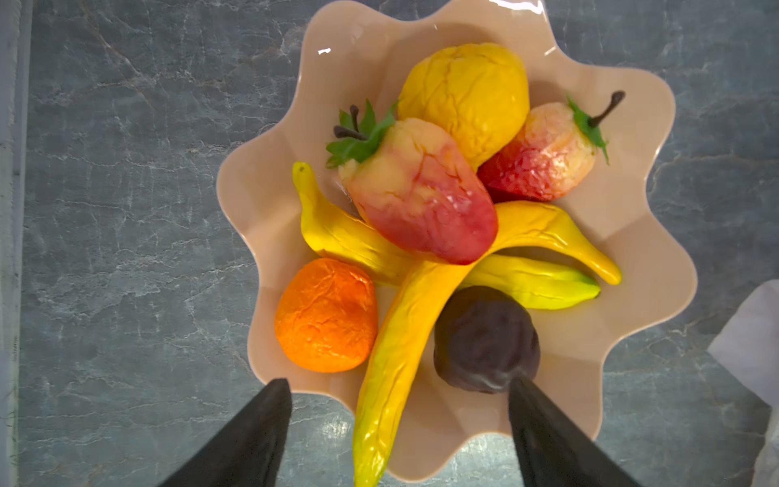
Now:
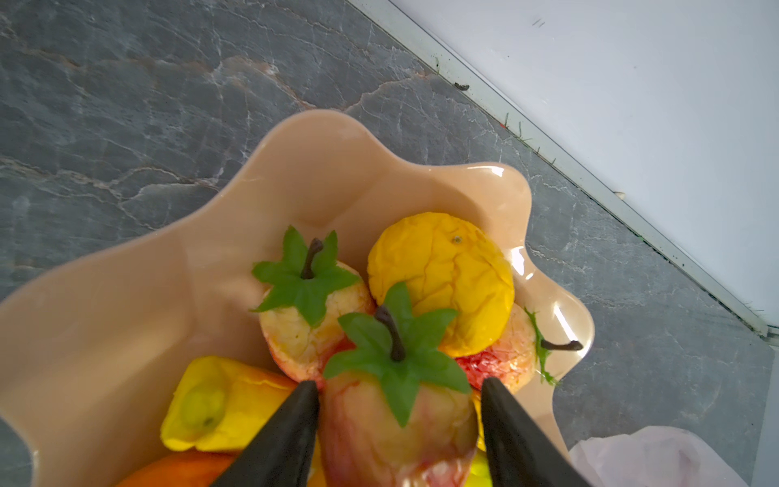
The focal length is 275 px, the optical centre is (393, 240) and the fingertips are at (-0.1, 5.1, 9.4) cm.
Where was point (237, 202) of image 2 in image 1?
[305, 103]
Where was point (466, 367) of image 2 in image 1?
[511, 169]
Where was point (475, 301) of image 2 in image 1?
[465, 85]
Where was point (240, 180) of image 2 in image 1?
[301, 86]
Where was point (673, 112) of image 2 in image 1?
out of view
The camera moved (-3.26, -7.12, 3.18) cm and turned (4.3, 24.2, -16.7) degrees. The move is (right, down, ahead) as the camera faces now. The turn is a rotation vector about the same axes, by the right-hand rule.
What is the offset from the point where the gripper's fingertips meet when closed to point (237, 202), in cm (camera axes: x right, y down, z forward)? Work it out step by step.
Same point in image 1: (305, 103)
Lens distortion: small
With the camera's turn undone = (305, 103) rotated by (-4.3, -24.2, 16.7) degrees = (211, 59)
Parallax in y = 59 - 202 = -143 px
Pixels from centre = 59 - 240 = -181 px
Depth = (focal length * move down - pixels from centre * move ahead) / parallax = (275 * (-7.12) - (-181) * 3.18) / (-143) = (-1958 - (-575.58)) / (-143) = -1382.42 / (-143) = 9.7 cm
Right of the camera = (x - centre x) * depth / focal length = (237 - 393) * 9.7 / 275 = -5.5 cm
Down from the camera = (y - centre y) * depth / focal length = (202 - 240) * 9.7 / 275 = -1.3 cm
Offset = (right, down, depth) - fingertips = (-5.5, -1.3, 9.7) - (-0.1, 5.1, 9.4) = (-5.4, -6.4, 0.3) cm
Between the fingers? no
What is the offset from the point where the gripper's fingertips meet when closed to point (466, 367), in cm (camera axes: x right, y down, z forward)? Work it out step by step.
Same point in image 1: (511, 169)
Lens distortion: small, but non-square pixels can throw off triangulation
Estimated depth: about 13.7 cm
Right of the camera: about 3.6 cm
Down from the camera: about 5.9 cm
Offset = (right, down, depth) - fingertips = (3.6, 5.9, 13.7) - (-0.1, 5.1, 9.4) = (3.7, 0.8, 4.3) cm
Between the fingers? no
